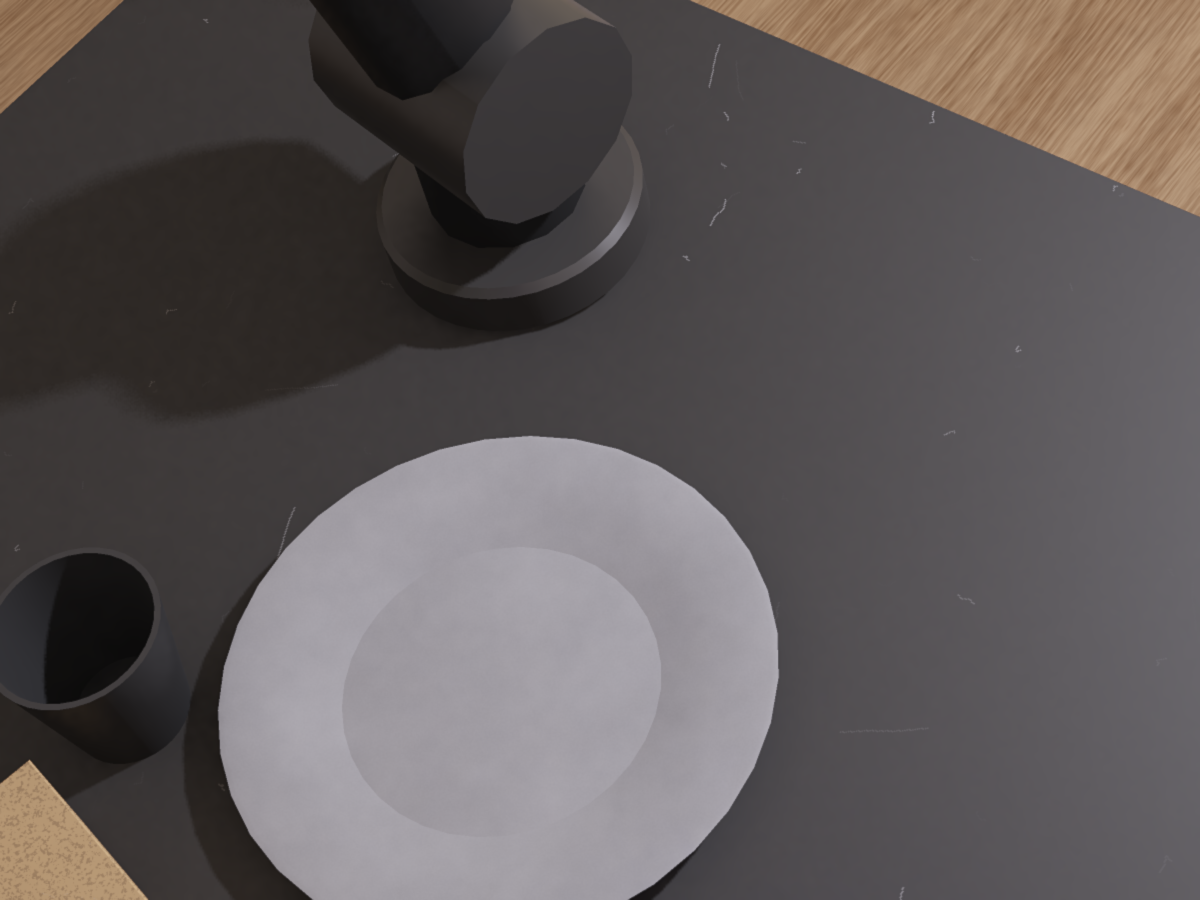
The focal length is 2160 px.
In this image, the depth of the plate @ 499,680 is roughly 101 cm.
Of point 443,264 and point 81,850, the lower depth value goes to point 81,850.
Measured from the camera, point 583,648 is 101 cm away.
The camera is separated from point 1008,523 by 102 cm.
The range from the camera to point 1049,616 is 99 cm.
